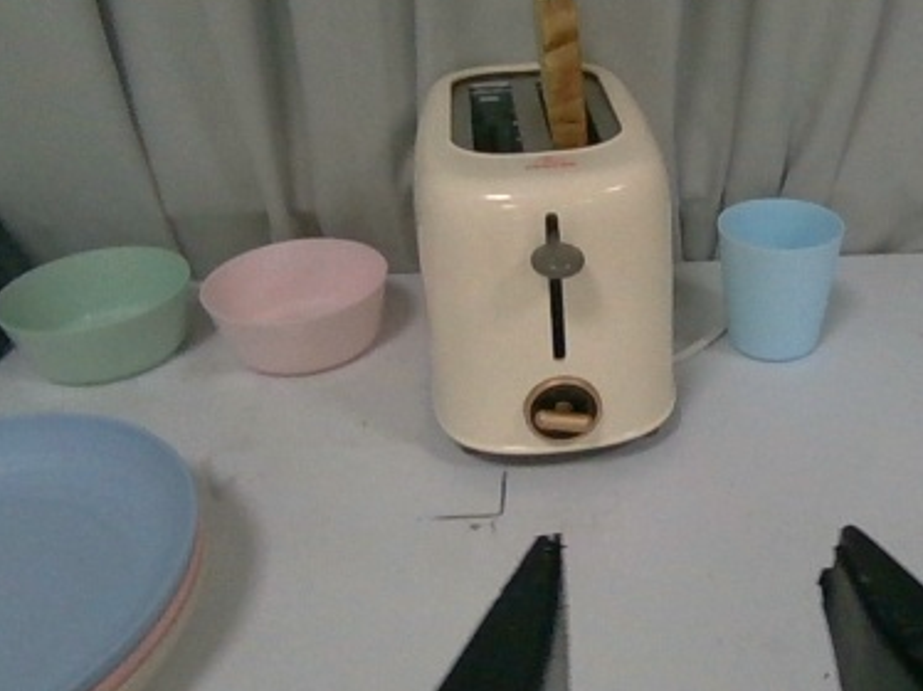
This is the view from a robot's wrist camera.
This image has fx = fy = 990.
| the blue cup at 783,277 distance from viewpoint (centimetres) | 58 |
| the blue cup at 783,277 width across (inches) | 3 |
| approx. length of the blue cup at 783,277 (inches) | 4 |
